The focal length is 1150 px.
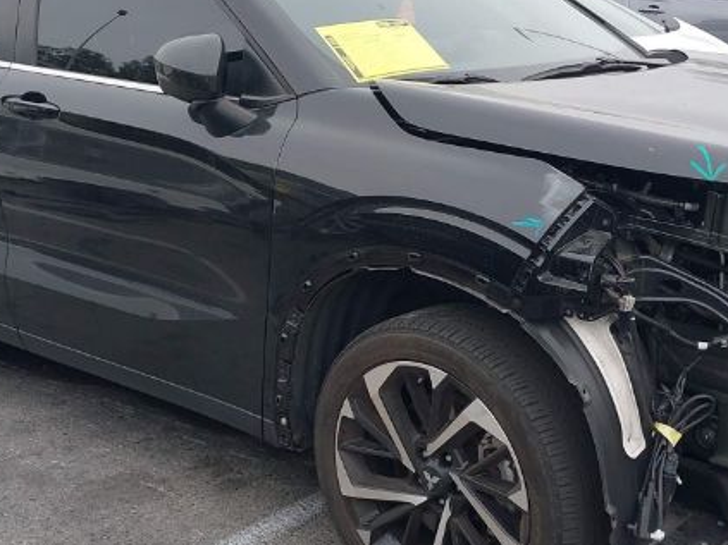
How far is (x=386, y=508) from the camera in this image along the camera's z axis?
10.2ft

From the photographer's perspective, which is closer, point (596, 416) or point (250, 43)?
point (596, 416)

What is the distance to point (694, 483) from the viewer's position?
286 centimetres

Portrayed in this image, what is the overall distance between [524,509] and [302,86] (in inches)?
50.0

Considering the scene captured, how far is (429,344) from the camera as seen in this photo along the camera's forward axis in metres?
2.85

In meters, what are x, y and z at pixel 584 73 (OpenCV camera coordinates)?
(0.67, -0.61, 3.51)

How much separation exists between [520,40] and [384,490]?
5.11 feet

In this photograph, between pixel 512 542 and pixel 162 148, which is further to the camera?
pixel 162 148

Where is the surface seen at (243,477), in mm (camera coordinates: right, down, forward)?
(-409, 693, 3909)

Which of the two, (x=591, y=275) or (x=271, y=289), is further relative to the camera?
(x=271, y=289)

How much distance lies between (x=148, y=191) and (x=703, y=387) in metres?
1.68

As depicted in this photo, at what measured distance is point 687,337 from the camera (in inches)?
107

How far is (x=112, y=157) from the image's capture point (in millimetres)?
3515

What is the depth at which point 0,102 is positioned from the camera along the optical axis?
152 inches

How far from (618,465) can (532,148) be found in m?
0.76

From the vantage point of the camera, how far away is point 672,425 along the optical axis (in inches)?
106

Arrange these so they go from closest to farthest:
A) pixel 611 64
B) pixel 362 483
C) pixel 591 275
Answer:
pixel 591 275 < pixel 362 483 < pixel 611 64

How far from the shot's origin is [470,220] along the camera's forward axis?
2.73 meters

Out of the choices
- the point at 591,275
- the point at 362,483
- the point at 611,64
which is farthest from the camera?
the point at 611,64

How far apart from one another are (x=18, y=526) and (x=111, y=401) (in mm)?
1011

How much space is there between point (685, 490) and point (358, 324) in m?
0.97

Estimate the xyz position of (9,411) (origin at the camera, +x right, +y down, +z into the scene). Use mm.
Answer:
(-1370, 538, 4437)

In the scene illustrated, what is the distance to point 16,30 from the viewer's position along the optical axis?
3.91 metres
